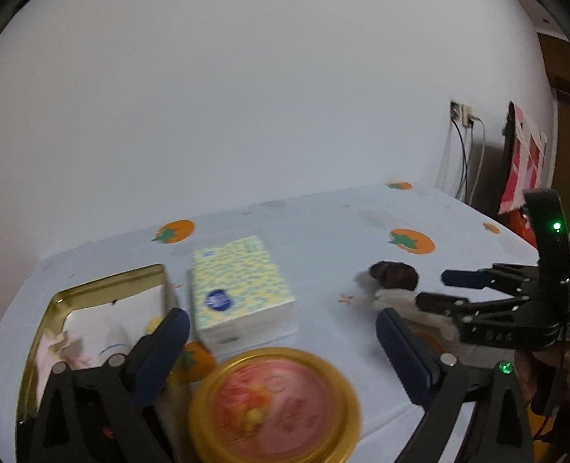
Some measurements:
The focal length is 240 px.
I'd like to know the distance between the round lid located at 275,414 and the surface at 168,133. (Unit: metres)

It comes to 0.468 m.

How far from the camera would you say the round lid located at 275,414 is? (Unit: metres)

Roughly 0.105 m from the viewpoint.

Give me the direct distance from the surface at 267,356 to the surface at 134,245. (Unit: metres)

Just about 0.380 m.

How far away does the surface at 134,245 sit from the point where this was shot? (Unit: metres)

The depth is 0.391 m.

